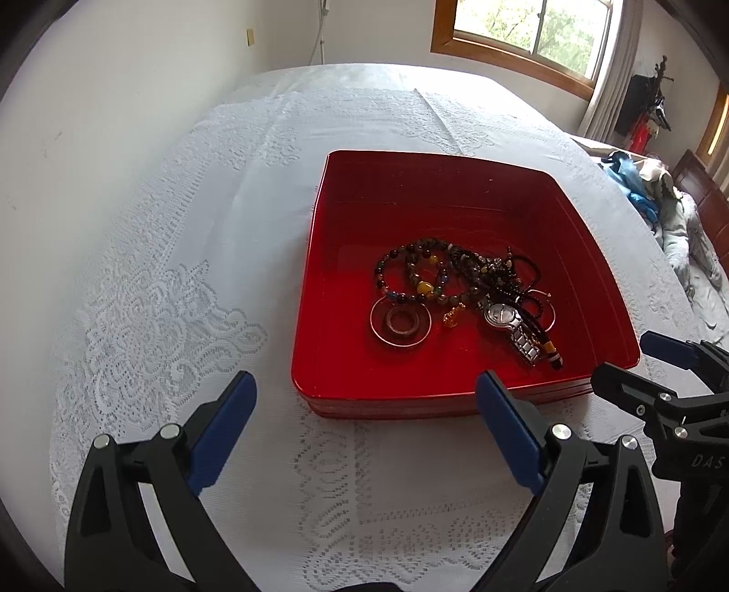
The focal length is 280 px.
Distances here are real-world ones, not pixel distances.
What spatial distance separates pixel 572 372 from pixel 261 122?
62.3 cm

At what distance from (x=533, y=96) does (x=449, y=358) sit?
2.311 meters

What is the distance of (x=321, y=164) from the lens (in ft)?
1.132

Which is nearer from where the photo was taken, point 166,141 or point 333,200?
point 333,200

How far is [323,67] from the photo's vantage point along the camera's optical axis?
764 millimetres

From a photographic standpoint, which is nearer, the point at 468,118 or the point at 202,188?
the point at 202,188

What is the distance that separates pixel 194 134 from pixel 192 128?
54mm

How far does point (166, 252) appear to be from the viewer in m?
0.270

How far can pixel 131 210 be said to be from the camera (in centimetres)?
32.3

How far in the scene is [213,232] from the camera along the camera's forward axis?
282mm

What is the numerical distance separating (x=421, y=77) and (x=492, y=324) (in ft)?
2.839

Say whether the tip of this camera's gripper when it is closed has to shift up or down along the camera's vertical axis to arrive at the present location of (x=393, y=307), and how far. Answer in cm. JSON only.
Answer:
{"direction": "up", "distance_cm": 2.9}

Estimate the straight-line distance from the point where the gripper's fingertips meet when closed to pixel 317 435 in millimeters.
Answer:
82

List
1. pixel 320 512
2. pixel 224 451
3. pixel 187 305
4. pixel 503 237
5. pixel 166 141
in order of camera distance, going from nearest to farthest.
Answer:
pixel 224 451 < pixel 320 512 < pixel 187 305 < pixel 503 237 < pixel 166 141

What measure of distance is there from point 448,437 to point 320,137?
17.22 inches

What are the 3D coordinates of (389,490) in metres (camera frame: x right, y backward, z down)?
(0.016, -0.156, 0.127)

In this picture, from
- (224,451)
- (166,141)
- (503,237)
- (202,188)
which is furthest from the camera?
(166,141)

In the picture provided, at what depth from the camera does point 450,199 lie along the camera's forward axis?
0.936 ft

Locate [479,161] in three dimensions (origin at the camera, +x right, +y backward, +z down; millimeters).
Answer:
(118, -248, -143)

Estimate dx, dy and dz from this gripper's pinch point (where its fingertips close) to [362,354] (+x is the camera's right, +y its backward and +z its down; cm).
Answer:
(-0.2, -7.8, 0.7)

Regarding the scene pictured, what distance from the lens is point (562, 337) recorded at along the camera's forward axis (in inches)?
8.46

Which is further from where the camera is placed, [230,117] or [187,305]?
[230,117]

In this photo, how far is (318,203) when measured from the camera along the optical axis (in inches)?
8.12

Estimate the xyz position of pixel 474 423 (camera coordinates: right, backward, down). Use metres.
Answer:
(0.079, -0.180, 0.090)

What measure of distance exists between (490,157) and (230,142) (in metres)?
0.450

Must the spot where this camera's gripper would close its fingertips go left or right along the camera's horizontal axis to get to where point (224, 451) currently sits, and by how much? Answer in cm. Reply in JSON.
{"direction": "left", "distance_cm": 4.7}

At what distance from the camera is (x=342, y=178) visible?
0.832 ft
